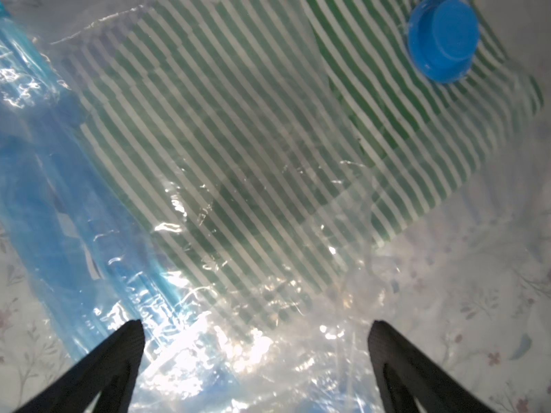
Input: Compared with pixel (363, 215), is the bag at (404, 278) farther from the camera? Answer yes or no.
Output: Yes.
